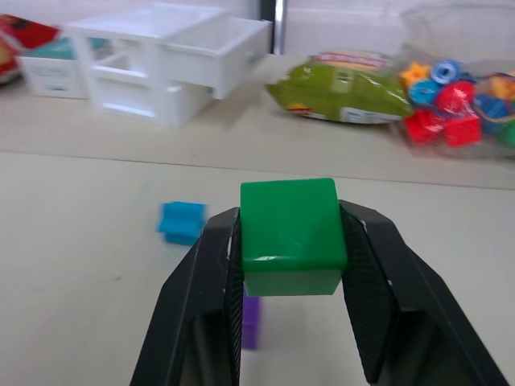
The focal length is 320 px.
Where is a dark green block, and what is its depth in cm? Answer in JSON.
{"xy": [291, 232], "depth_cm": 8.7}
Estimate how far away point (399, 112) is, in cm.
36.5
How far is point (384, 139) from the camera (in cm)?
37.9
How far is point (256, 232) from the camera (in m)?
0.09
